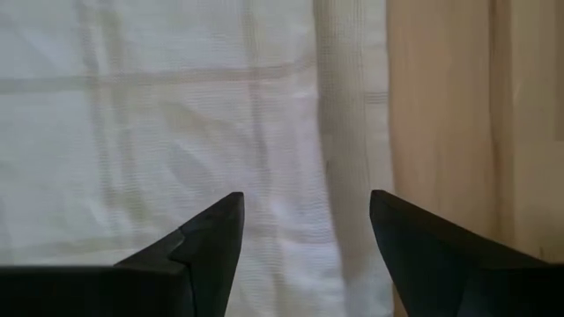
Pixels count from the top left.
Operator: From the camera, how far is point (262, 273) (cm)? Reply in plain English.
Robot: From the viewpoint of this photo, point (262, 273) is 15 cm away.
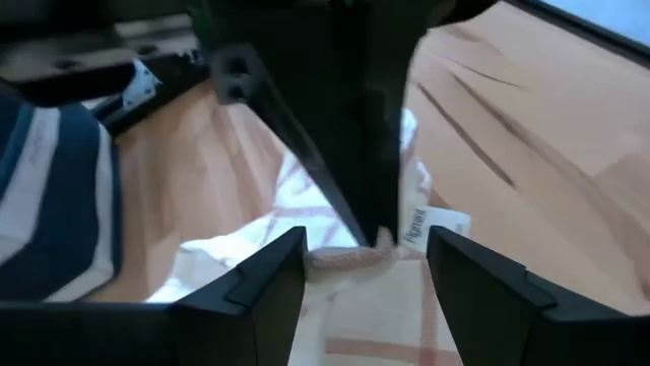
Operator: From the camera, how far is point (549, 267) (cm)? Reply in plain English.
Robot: From the viewpoint of this photo, point (549, 267) is 21 cm away.
